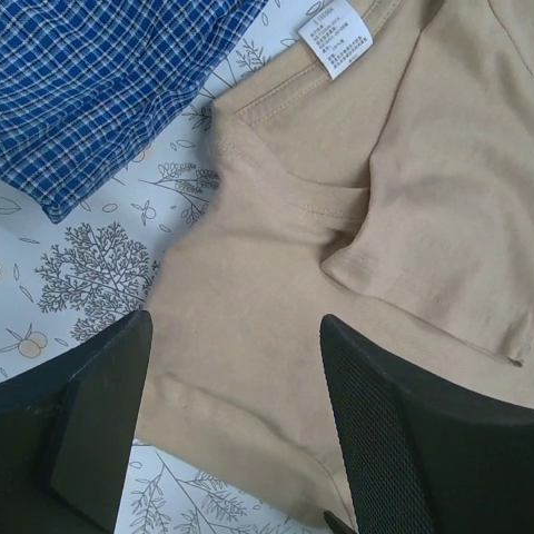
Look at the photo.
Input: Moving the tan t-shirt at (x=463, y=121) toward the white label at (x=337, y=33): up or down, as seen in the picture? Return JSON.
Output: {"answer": "up"}
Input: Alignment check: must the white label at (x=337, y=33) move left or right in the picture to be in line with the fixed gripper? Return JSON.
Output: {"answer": "left"}
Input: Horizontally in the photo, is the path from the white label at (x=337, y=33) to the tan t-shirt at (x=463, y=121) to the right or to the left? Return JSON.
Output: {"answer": "right"}
